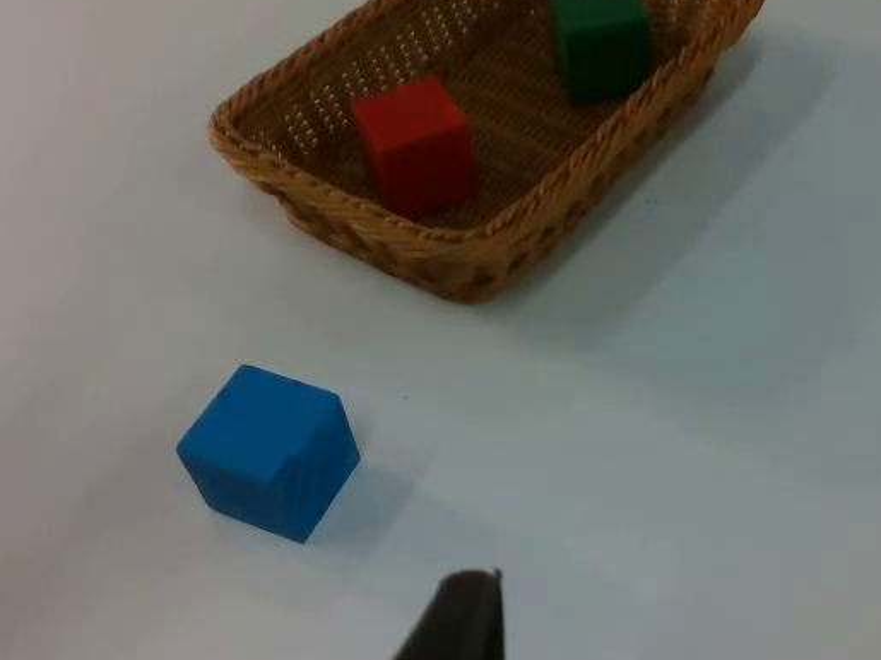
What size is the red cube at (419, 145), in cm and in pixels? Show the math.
Real span: about 6.8 cm
Endpoints: (399, 85), (442, 210)
Apparent span = sqrt((442 - 399)^2 + (210 - 85)^2) = 132 px
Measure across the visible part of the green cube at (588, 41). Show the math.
Real span: about 5.4 cm
Endpoints: (554, 47), (649, 32)
Apparent span = sqrt((649 - 554)^2 + (47 - 32)^2) = 96 px
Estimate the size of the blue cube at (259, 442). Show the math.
Real span: about 6.6 cm
Endpoints: (207, 407), (336, 493)
Apparent span = sqrt((336 - 207)^2 + (493 - 407)^2) = 155 px
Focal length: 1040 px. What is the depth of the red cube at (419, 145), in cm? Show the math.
Distance from the camera = focal length * real span / apparent span = 1040 * 6.8 / 132 = 53.6 cm
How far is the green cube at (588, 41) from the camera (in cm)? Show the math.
Distance from the camera = focal length * real span / apparent span = 1040 * 5.4 / 96 = 58.5 cm
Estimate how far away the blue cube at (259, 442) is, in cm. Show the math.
Distance from the camera = focal length * real span / apparent span = 1040 * 6.6 / 155 = 44.3 cm
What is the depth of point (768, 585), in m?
0.424
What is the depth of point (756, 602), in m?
0.419
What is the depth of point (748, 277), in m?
0.536
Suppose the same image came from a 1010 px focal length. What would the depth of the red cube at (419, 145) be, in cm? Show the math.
Distance from the camera = focal length * real span / apparent span = 1010 * 6.8 / 132 = 52.0 cm
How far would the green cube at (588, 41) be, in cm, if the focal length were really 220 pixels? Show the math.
Distance from the camera = focal length * real span / apparent span = 220 * 5.4 / 96 = 12.4 cm
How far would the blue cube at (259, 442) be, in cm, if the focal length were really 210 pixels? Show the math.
Distance from the camera = focal length * real span / apparent span = 210 * 6.6 / 155 = 8.9 cm
